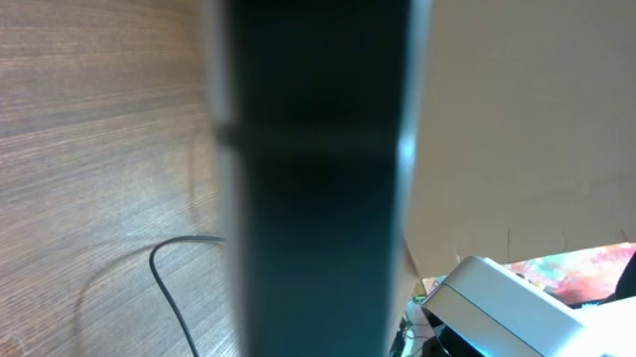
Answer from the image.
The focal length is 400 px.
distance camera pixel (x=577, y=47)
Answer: 0.707m from the camera.
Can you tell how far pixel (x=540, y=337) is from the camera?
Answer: I'd say 0.094m.
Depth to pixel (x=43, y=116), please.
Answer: Looks like 0.357m.
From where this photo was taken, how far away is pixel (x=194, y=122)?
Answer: I'd say 0.503m.
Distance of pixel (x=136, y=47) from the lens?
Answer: 0.462m from the camera.
